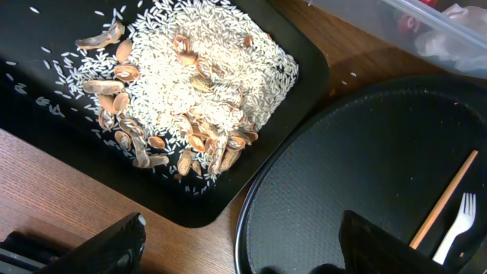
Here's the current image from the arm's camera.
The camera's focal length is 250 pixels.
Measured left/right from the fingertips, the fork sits 29 centimetres to the right.
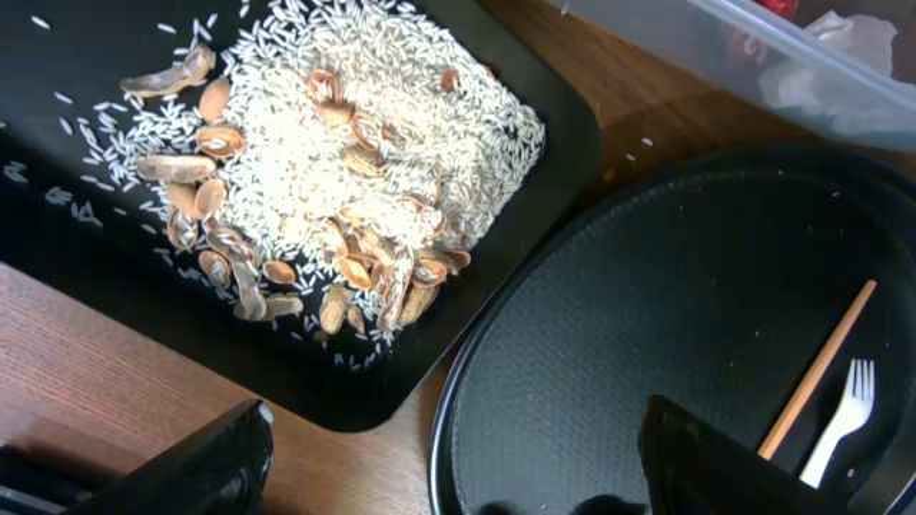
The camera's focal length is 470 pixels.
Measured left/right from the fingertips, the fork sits 28 centimetres to the right.
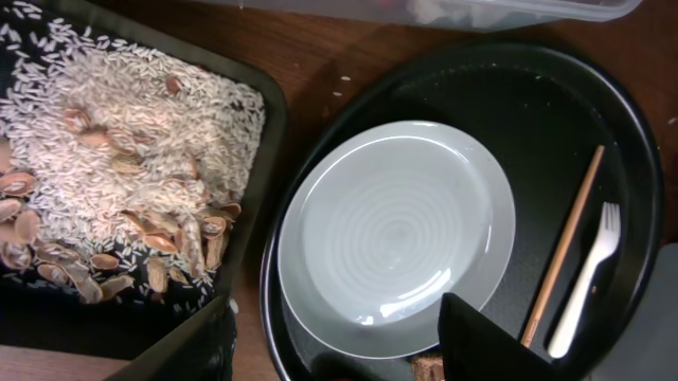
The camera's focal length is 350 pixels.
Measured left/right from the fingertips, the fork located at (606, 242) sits 25 centimetres to the right.
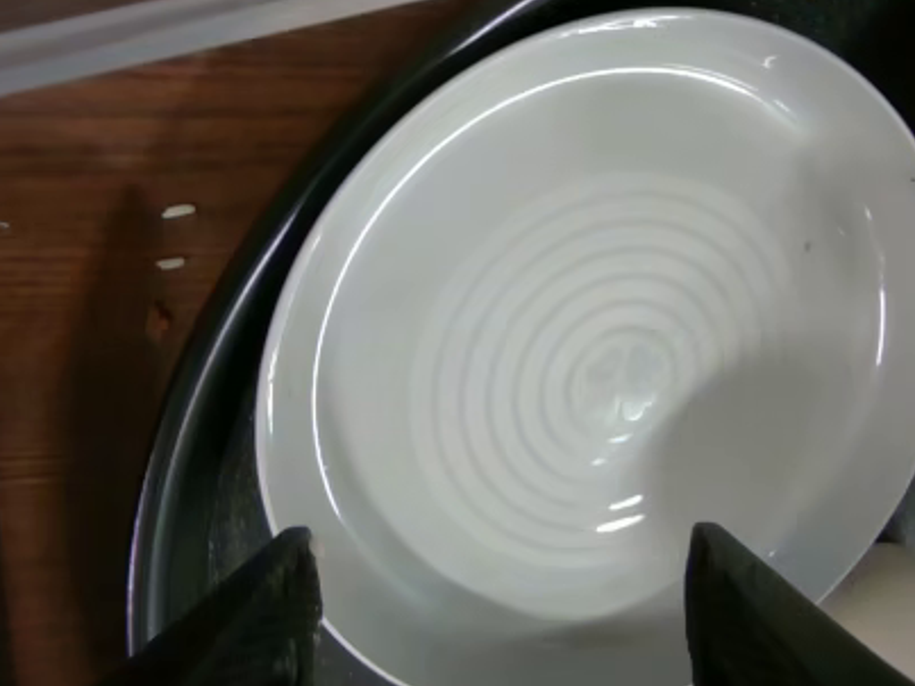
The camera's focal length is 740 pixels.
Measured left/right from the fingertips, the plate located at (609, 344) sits 3 centimetres to the right.
